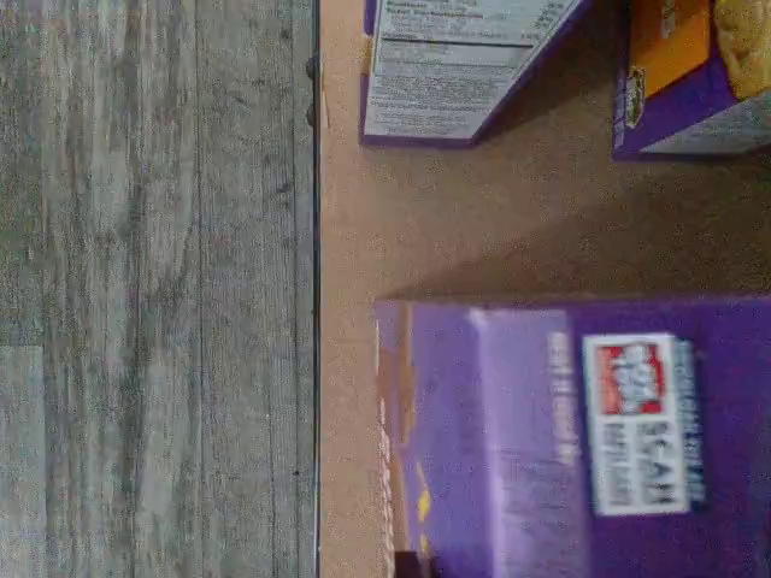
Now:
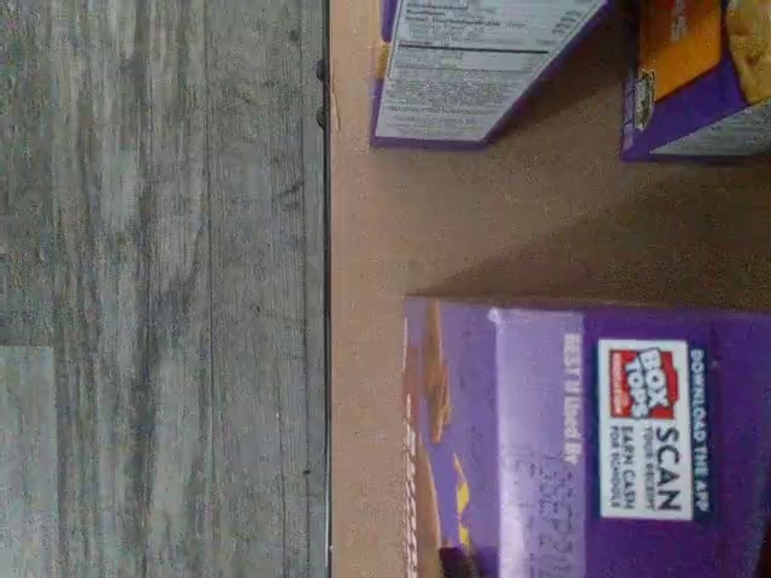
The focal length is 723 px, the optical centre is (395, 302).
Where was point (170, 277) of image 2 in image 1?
[160, 276]
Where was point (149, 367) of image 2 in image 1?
[139, 366]
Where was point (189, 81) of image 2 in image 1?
[180, 80]
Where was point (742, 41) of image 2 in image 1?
[731, 37]
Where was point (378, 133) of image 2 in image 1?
[367, 131]
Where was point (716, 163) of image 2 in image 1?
[707, 162]
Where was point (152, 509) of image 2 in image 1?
[141, 510]
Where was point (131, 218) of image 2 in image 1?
[121, 217]
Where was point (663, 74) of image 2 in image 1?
[653, 71]
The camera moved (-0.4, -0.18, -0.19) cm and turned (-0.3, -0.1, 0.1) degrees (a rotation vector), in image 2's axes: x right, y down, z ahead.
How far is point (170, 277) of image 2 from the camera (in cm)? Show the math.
Same point in image 1: (160, 276)
Lens distortion: small
With the camera's turn undone = (160, 276) rotated by (0.3, 0.1, -0.1) degrees = (161, 273)
Disparity in x = 161 - 170 = -9 px, too small to triangulate
Estimated depth ~ 36.5 cm
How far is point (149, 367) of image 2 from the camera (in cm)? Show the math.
Same point in image 1: (139, 366)
Lens distortion: small
With the camera's turn undone = (139, 366) rotated by (0.3, 0.1, -0.1) degrees = (141, 363)
Disparity in x = 141 - 149 = -8 px, too small to triangulate
Estimated depth ~ 36.5 cm
